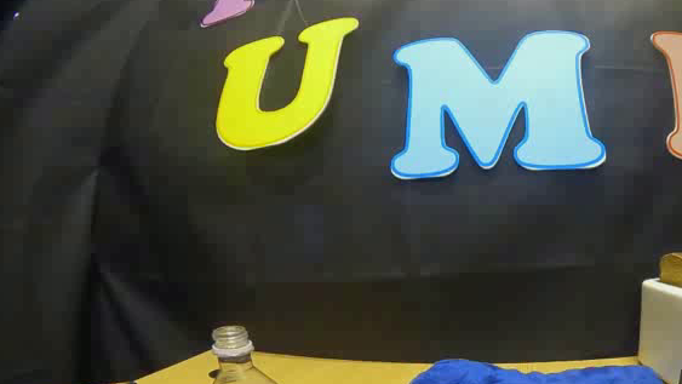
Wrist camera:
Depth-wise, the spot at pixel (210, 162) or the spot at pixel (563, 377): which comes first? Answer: the spot at pixel (563, 377)
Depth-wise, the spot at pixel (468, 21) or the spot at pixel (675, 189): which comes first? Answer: the spot at pixel (675, 189)
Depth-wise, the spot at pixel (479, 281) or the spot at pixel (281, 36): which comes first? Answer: the spot at pixel (479, 281)
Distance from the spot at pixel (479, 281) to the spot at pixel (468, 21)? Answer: 63 centimetres
